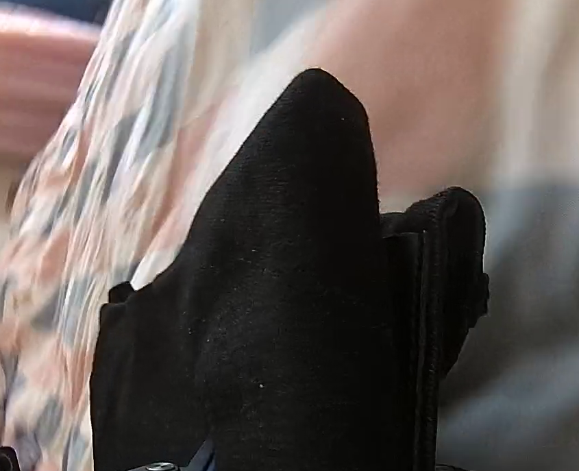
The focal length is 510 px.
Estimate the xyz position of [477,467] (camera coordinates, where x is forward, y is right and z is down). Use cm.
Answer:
(13.2, 5.6, 6.7)

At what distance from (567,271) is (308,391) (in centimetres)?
8.7

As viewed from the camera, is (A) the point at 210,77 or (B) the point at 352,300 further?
(A) the point at 210,77

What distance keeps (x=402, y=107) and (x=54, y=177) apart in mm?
1235

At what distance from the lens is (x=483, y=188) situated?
6.14 inches

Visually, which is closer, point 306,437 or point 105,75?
point 306,437

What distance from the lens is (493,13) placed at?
0.159 meters

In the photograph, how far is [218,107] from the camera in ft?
1.142

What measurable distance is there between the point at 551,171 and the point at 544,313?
4.2 centimetres

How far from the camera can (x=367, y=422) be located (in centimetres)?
8.2

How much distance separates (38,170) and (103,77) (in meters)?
0.604

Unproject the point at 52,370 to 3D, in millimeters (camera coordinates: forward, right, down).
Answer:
(928, -483, 254)

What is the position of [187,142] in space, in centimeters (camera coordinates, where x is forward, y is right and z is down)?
(41.1, -8.3, -7.8)

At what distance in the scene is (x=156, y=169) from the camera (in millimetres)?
496

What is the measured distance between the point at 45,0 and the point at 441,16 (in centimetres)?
230.7

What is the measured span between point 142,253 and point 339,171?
0.420 metres

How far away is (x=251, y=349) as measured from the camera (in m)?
0.089

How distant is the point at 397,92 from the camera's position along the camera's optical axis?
0.649 ft

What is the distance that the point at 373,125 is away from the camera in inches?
8.16

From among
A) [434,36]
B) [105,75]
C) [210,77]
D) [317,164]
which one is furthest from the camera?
[105,75]

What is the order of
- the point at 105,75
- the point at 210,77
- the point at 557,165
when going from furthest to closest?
the point at 105,75
the point at 210,77
the point at 557,165

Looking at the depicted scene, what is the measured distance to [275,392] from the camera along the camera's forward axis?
0.084m
